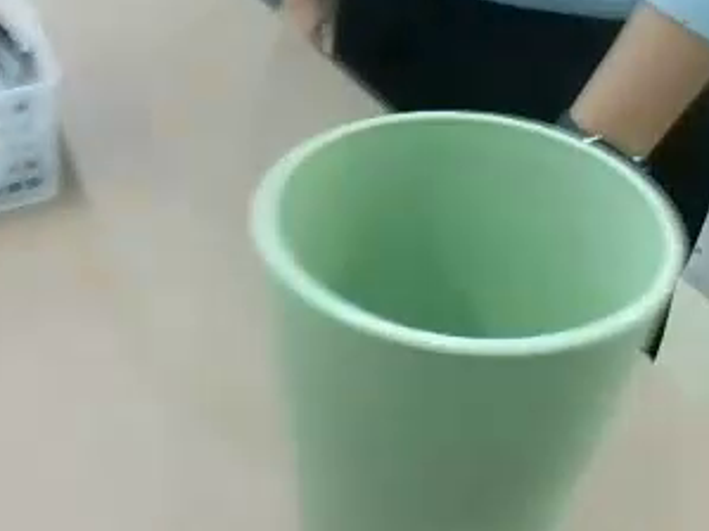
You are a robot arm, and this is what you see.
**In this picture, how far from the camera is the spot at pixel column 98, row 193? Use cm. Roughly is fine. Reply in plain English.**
The distance from the camera to the spot at pixel column 98, row 193 is 47 centimetres.

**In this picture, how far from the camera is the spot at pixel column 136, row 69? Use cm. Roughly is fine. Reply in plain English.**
The distance from the camera to the spot at pixel column 136, row 69 is 60 centimetres.

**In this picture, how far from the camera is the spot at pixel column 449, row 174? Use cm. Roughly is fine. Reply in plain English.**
The distance from the camera to the spot at pixel column 449, row 174 is 21 centimetres.

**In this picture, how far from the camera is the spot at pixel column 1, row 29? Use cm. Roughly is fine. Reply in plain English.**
The distance from the camera to the spot at pixel column 1, row 29 is 45 centimetres.

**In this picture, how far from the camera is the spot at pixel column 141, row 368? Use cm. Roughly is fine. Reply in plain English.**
The distance from the camera to the spot at pixel column 141, row 368 is 36 centimetres.

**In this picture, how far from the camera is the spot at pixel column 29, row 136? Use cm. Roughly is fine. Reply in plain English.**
The distance from the camera to the spot at pixel column 29, row 136 is 43 centimetres.

